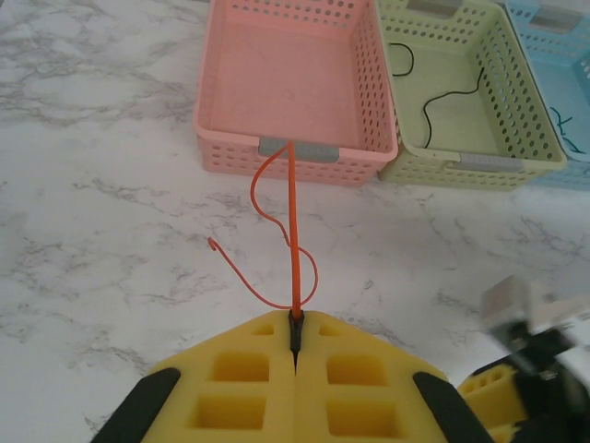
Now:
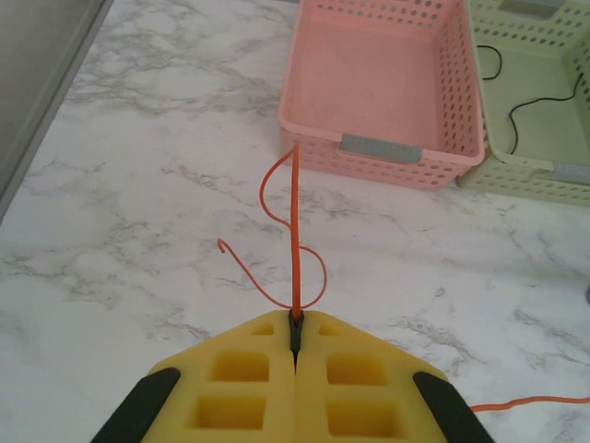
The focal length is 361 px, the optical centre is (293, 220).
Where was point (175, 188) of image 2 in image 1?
[91, 204]
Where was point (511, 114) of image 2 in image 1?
[424, 109]
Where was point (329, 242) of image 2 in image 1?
[258, 246]
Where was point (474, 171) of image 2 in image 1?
[391, 165]
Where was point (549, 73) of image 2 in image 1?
[456, 68]
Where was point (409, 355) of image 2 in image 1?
on the gripper
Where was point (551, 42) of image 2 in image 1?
[456, 40]
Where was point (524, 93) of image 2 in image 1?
[435, 88]
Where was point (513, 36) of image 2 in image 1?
[422, 34]
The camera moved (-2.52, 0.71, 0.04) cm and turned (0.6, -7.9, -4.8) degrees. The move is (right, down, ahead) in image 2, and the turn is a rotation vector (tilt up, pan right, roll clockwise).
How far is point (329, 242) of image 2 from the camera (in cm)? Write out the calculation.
Same point in image 1: (258, 246)
Lens distortion: small
With the camera's turn undone = (258, 246) rotated by (-0.6, 7.9, 4.8) degrees = (306, 249)
Disparity in x = 306 − 329 = -23 px
Pixels from centre = 306 − 293 = 13 px
Depth = (focal length × move right − pixels from centre × move ahead) ÷ disparity = (361 × (-2.52) − 13 × 0.04) ÷ (-23) = (-909.72 − 0.52) ÷ (-23) = -910.24 ÷ (-23) = 39.6 cm
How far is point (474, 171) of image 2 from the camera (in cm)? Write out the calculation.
Same point in image 1: (391, 165)
Lens distortion: small
With the camera's turn undone = (391, 165) rotated by (-0.6, 7.9, 4.8) degrees = (451, 177)
Disparity in x = 451 − 474 = -23 px
Pixels from centre = 451 − 293 = 158 px
Depth = (focal length × move right − pixels from centre × move ahead) ÷ disparity = (361 × (-2.52) − 158 × 0.04) ÷ (-23) = (-909.72 − 6.32) ÷ (-23) = -916.04 ÷ (-23) = 39.8 cm
